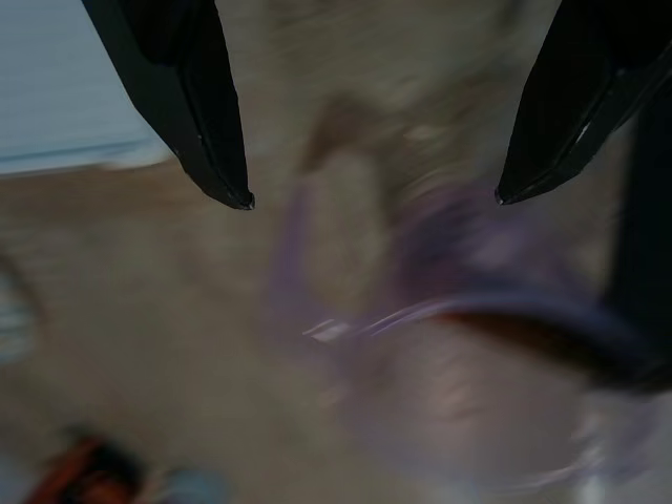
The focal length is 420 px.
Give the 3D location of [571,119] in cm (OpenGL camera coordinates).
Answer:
(4.3, 2.6, -7.6)

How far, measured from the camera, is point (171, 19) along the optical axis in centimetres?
6.1

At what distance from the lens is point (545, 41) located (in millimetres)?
82

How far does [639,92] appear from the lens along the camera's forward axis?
0.219ft

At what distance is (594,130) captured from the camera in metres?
0.074

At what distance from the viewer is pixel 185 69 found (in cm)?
6.5

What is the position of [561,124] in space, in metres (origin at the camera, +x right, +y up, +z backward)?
(0.043, 0.026, -0.079)

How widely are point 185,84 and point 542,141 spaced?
70mm

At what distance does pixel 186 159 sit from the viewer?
80 mm

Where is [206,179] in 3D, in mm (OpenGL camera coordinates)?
(-27, 17, -87)

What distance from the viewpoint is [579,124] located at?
7.4cm

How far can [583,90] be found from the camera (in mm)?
72

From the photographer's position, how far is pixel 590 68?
70 mm
